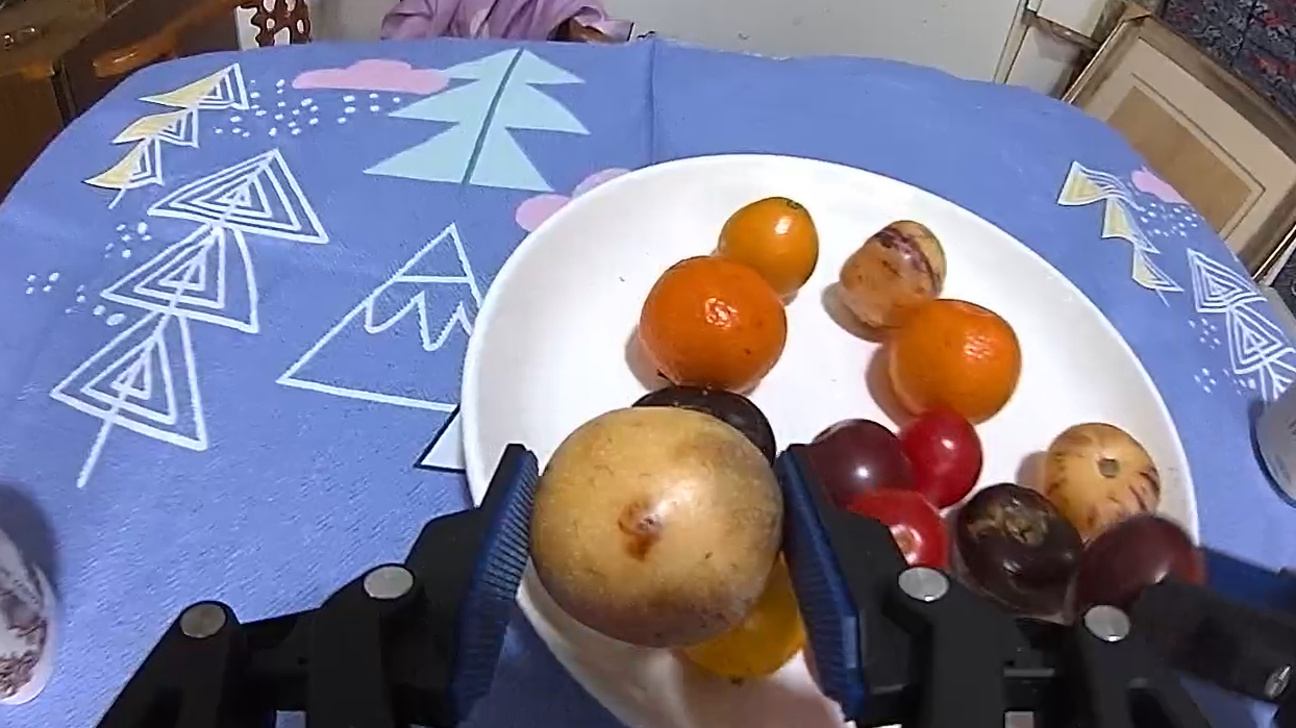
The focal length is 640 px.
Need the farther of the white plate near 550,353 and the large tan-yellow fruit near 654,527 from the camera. the white plate
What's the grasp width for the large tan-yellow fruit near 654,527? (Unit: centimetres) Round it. 4 cm
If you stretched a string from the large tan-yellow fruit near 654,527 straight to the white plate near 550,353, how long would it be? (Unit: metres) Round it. 0.11 m
